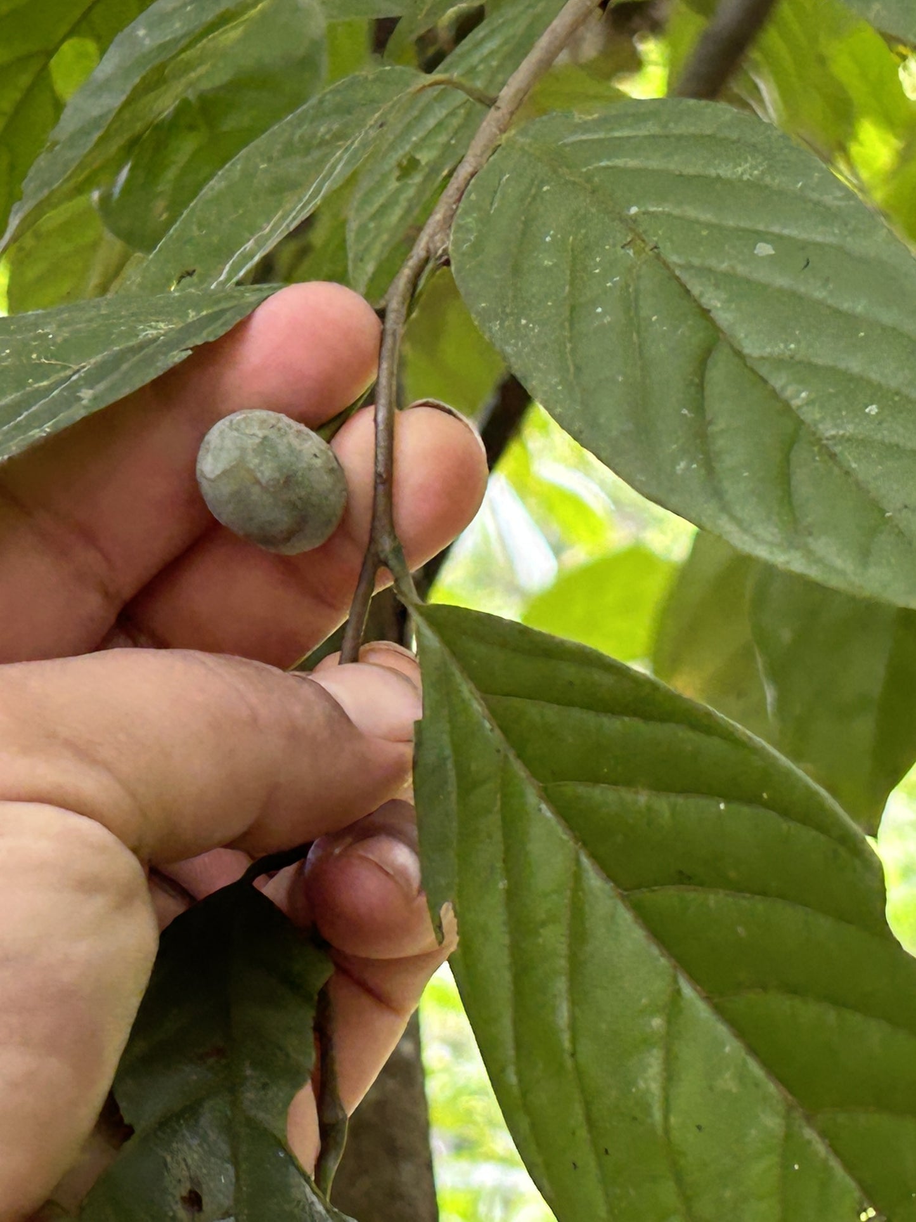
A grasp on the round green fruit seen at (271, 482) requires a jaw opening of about 1.6 cm.
